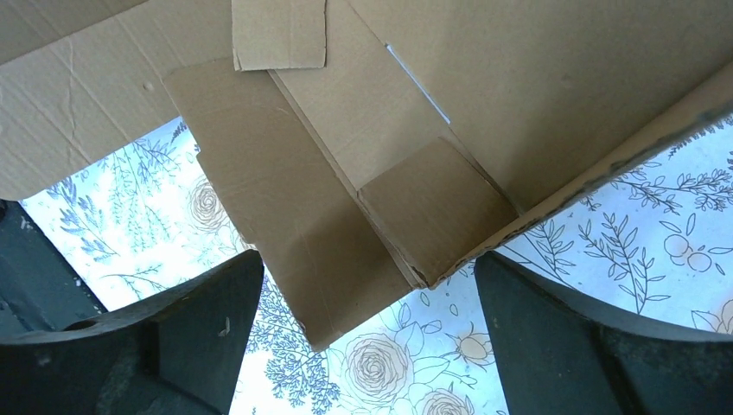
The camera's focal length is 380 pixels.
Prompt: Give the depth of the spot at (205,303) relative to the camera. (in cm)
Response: The depth is 9.8 centimeters.

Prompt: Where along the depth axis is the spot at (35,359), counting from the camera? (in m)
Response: About 0.050 meters from the camera.

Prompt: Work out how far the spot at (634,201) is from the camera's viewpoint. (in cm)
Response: It's roughly 16.7 centimeters from the lens.

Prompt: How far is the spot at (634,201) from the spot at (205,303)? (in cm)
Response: Somewhere around 17.9 centimeters.

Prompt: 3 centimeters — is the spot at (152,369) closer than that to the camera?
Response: no

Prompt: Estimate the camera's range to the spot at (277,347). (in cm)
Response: The camera is 22.1 centimeters from the spot at (277,347).

